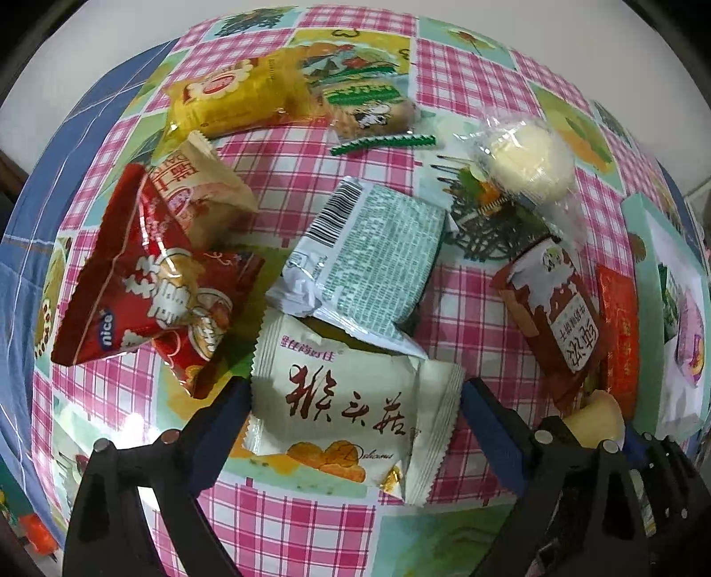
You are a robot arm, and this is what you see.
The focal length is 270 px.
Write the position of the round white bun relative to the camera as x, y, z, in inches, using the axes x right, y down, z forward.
(3.5, -3.0, 4.2)
